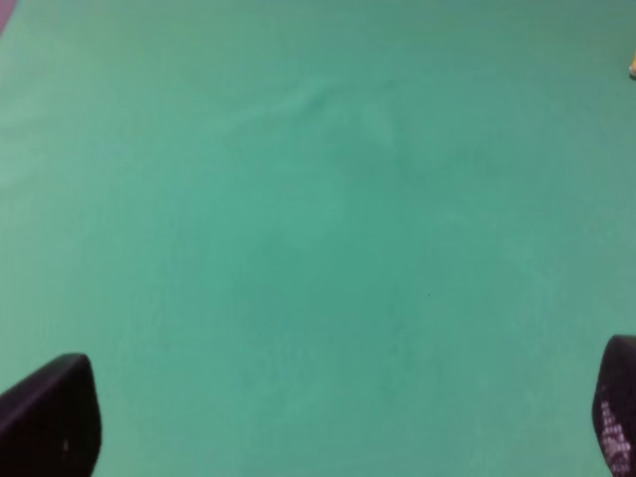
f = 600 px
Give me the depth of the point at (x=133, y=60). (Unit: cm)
48.4 cm

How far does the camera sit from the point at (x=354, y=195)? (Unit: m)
0.430 m

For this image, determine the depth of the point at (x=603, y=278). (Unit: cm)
40.8 cm

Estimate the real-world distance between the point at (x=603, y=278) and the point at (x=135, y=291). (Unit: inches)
12.0 in

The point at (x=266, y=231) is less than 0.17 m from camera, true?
no

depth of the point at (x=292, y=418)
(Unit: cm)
34.3 cm

